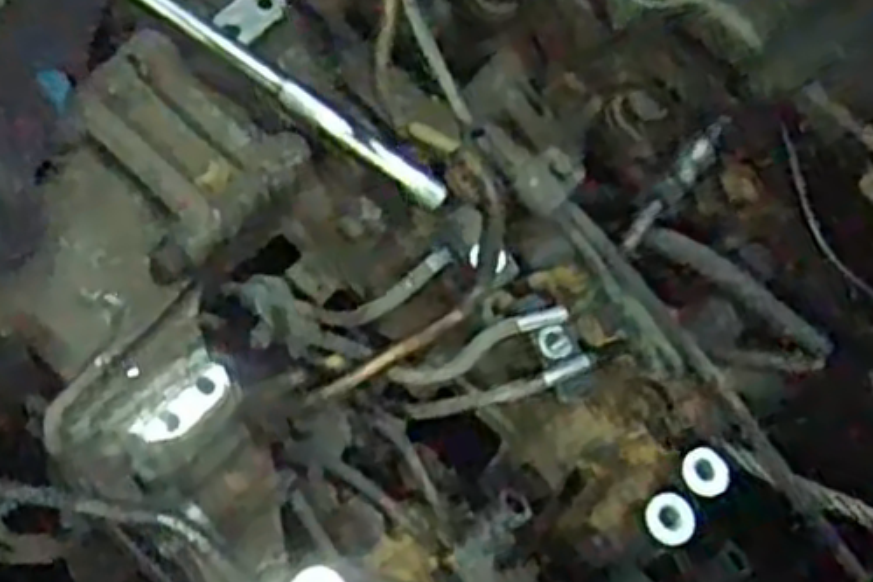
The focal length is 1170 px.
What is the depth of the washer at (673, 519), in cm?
53.3
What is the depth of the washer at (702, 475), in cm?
54.7
